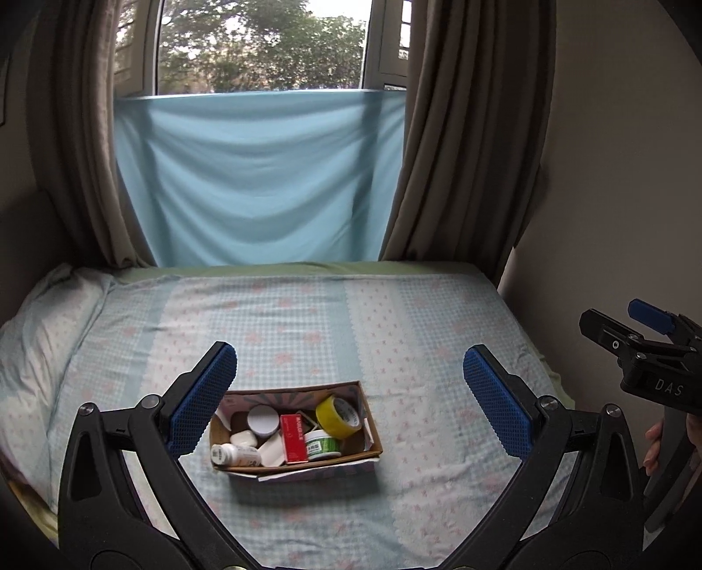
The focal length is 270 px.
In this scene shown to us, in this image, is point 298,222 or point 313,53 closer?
point 313,53

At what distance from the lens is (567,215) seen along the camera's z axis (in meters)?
0.710

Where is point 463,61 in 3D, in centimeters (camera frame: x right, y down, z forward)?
(34.8, -65.5, 59.5)

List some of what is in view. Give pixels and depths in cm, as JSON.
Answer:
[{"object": "pale blue cloth", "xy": [259, 176], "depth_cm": 97.6}, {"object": "small white rounded case", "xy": [244, 437], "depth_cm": 47.2}, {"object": "green-labelled white jar", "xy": [323, 445], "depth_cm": 44.8}, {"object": "red upright carton", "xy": [293, 437], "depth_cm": 45.8}, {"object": "open brown cardboard box", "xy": [303, 468], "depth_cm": 38.8}]

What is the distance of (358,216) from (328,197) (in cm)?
15.8

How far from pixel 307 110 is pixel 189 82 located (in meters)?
0.500

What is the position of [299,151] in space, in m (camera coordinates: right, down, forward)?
(-0.197, -0.457, 0.950)

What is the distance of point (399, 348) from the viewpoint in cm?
73.9

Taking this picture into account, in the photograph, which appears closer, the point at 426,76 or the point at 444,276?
the point at 426,76

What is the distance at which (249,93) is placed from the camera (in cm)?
78.0

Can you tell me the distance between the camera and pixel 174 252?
3.522 ft

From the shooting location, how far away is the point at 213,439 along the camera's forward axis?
0.395m

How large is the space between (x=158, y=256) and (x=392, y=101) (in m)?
1.225

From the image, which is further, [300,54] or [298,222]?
[298,222]

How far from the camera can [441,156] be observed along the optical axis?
81.7cm

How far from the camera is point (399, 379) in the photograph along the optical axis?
2.157 ft

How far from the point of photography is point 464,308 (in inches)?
34.74

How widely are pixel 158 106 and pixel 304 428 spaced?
3.846ft
